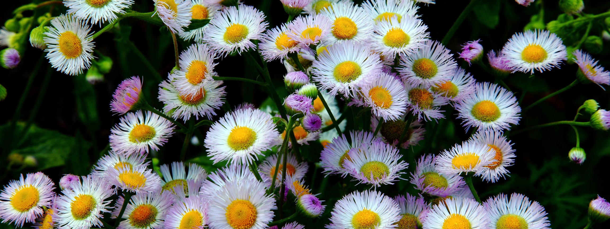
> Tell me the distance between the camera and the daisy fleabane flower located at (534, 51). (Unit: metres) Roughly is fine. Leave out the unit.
0.17
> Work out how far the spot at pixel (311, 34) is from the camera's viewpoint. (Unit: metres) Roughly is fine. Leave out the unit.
0.15
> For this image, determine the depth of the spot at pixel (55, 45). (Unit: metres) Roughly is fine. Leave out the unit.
0.15
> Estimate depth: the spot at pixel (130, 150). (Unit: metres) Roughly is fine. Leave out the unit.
0.16
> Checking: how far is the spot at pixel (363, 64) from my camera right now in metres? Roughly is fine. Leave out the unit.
0.15
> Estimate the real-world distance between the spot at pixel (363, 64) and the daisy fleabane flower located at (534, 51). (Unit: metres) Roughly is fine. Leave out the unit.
0.06
